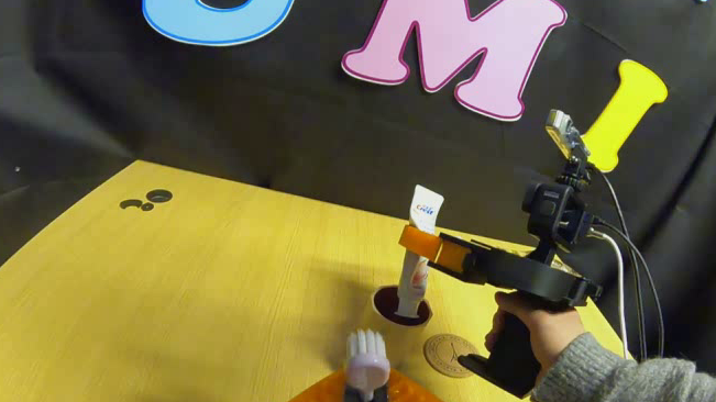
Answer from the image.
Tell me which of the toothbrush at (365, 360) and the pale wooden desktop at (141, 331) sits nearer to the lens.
The toothbrush
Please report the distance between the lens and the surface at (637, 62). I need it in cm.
Approx. 52.5 centimetres
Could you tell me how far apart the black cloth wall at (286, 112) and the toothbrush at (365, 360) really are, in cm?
Approx. 59.7 centimetres
